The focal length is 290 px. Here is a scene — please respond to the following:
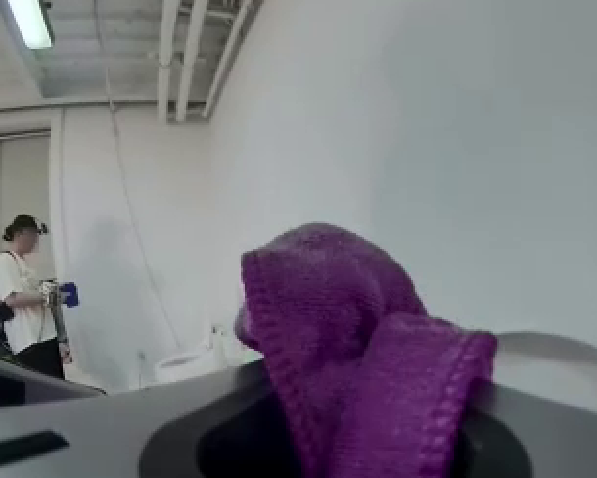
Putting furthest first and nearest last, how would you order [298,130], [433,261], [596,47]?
[298,130] → [433,261] → [596,47]

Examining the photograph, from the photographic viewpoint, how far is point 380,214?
2.849ft

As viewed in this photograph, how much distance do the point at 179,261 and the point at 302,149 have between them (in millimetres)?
2054

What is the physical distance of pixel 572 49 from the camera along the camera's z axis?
0.321 metres

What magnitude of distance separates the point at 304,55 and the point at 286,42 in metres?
0.232

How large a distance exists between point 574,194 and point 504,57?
308mm

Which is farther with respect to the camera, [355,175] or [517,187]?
[355,175]

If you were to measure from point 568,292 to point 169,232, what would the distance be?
117.79 inches

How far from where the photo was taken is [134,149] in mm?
2781

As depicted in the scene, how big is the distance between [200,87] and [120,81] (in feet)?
2.690

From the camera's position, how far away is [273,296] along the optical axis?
94mm

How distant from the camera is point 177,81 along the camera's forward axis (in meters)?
2.344

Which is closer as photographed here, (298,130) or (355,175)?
(355,175)

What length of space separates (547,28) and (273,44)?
4.531 feet

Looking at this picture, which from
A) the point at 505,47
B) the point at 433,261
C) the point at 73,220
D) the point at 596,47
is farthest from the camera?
the point at 73,220

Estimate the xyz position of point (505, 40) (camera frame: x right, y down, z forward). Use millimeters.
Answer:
(407, -396, 425)

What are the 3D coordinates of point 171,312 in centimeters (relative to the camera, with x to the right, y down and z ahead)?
(-121.4, 70.4, 276.1)

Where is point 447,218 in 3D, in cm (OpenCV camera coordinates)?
(35.7, -4.6, 65.6)

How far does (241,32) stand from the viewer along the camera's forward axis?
5.862 feet

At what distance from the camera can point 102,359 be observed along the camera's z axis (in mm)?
2513

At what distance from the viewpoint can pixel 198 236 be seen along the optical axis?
9.582 ft

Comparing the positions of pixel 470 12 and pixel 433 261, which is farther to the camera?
pixel 433 261

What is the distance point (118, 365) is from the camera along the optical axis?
2559 mm
